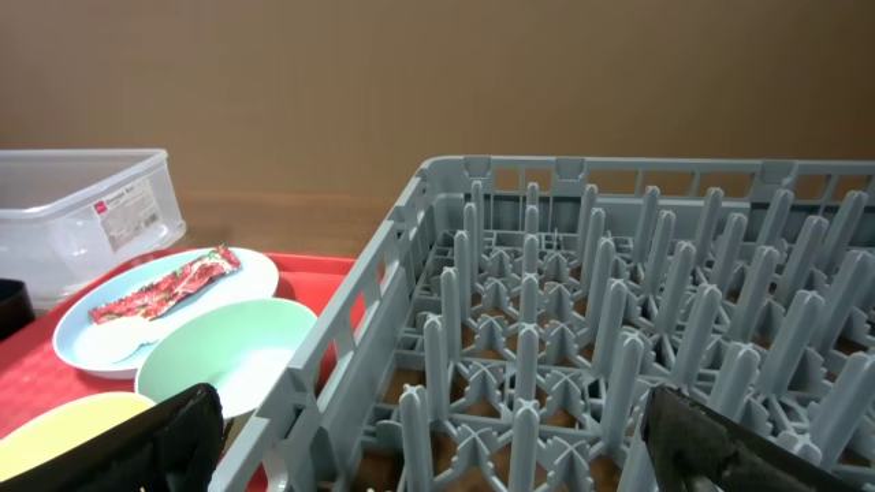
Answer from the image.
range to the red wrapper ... 0.416 m
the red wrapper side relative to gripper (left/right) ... left
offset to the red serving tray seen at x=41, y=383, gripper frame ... left by 0.308 m, down by 0.170 m and forward by 0.193 m
